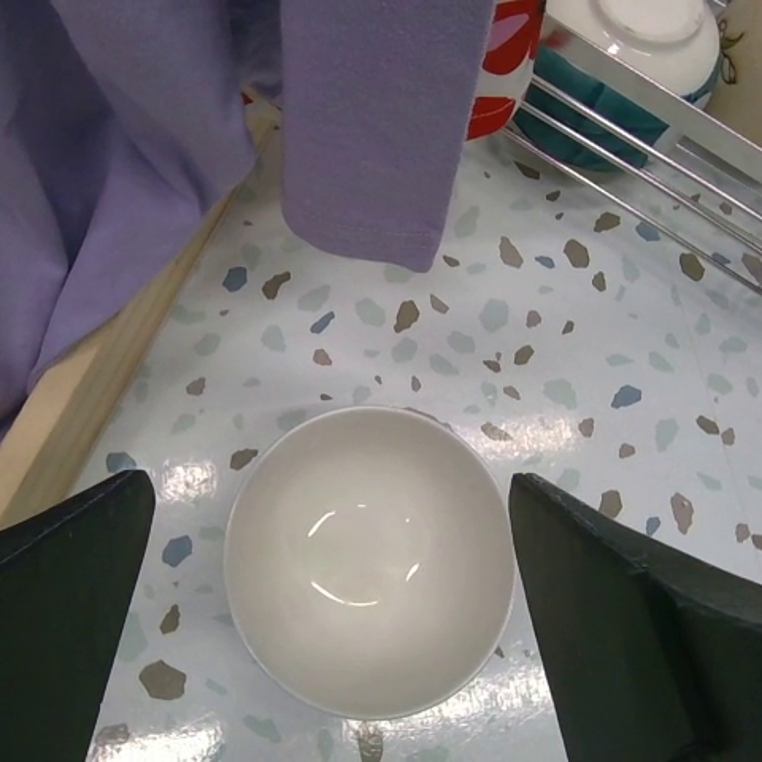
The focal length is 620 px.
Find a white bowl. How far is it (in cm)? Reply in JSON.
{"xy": [370, 562], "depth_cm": 30.2}
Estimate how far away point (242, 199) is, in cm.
35.3
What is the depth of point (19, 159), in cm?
22.0
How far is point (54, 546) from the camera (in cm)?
10.0
